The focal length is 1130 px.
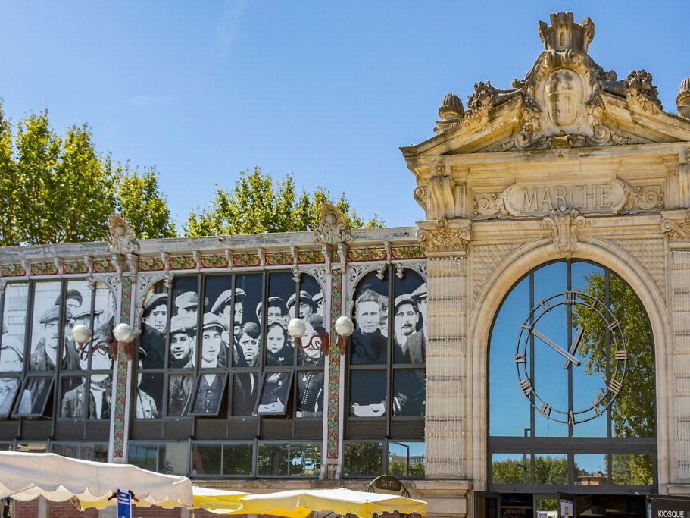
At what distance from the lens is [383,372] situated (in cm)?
2568

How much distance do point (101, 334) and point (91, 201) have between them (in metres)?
13.7

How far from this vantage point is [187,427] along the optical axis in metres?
26.7

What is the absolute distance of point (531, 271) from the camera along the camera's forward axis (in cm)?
2492

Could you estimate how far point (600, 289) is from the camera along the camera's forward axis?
24.4 m

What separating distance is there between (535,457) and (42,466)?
1301 cm

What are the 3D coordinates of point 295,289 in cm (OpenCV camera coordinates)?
(-118, 72, 2667)

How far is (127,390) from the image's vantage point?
27057 mm

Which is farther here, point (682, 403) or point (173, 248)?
point (173, 248)

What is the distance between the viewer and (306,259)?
26602mm

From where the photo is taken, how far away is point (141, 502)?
1821cm

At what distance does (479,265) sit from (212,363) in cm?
682

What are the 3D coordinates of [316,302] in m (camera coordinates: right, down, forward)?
(-0.68, 1.01, 26.51)

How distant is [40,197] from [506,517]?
70.2 ft

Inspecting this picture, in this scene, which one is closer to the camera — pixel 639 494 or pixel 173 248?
pixel 639 494

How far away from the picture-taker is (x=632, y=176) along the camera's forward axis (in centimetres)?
2430

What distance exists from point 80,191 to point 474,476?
20860 mm

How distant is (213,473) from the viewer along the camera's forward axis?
26.2m

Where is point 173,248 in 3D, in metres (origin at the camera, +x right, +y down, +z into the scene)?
(-4.15, -0.26, 27.22)

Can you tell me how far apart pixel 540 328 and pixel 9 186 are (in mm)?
21117
